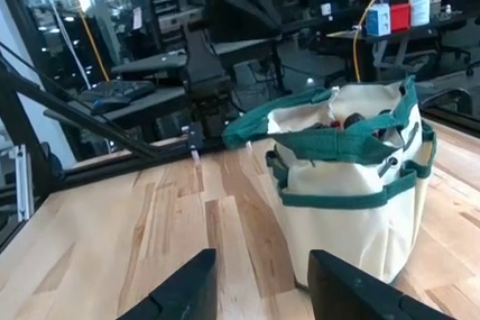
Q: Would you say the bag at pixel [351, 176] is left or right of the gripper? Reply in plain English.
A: Relative to the gripper, the bag at pixel [351, 176] is on the right.
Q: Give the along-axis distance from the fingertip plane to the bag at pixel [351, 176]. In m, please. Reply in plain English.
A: The along-axis distance from the fingertips to the bag at pixel [351, 176] works out to 0.115 m.
